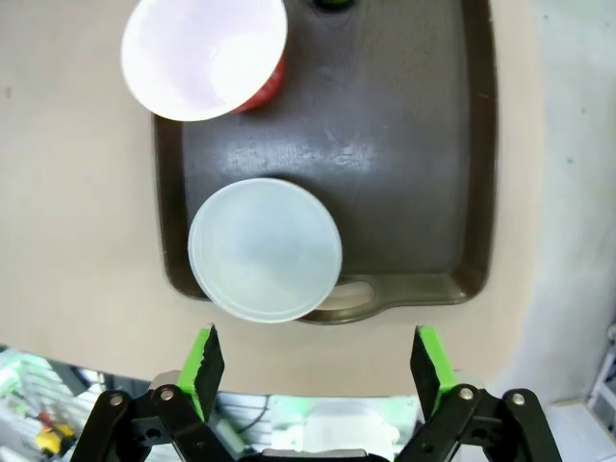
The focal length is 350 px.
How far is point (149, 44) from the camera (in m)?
0.168
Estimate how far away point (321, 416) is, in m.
0.513
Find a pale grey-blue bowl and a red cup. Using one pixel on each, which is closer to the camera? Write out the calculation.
Pale grey-blue bowl: pixel (264, 249), depth ≈ 28.2 cm
Red cup: pixel (205, 54), depth ≈ 17.5 cm
Depths: 17.5 < 28.2
Answer: red cup
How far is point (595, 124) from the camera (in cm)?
106.2
